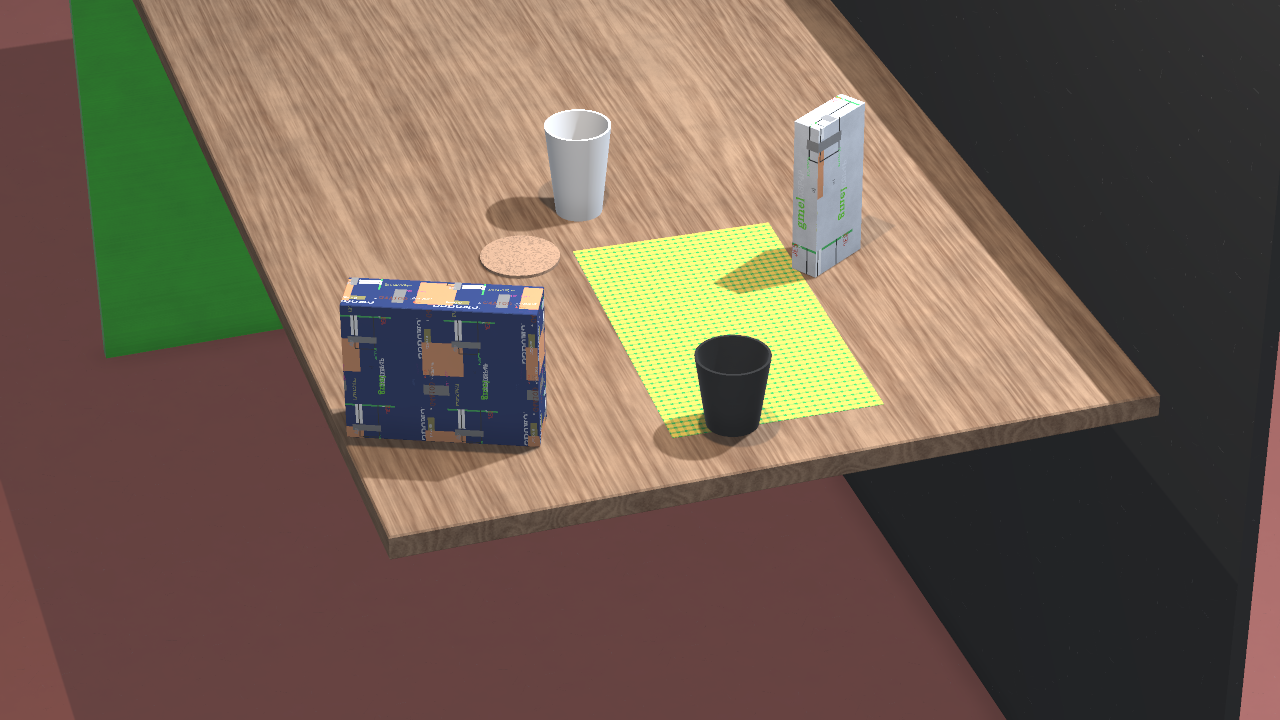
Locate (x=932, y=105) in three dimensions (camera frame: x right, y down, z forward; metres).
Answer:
(0.390, -0.339, 4.781)

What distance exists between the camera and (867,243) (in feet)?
13.80

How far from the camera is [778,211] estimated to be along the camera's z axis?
4.27 m

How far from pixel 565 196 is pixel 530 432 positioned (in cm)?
48.8

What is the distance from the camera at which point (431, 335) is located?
12.406 ft

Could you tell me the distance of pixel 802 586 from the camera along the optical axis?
517.6 cm

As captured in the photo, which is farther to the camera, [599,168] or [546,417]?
[599,168]

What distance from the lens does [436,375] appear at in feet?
12.49

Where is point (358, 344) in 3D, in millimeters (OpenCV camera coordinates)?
(-298, -16, 3797)

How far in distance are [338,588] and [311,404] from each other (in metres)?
0.50

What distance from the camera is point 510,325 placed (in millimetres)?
3764

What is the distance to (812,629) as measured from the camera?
5.09 m

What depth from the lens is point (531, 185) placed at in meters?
4.33

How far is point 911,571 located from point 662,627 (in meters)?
0.38

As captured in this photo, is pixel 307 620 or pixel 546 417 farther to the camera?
pixel 307 620

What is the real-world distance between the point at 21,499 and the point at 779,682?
121.2 centimetres

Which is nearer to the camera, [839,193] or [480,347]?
[480,347]
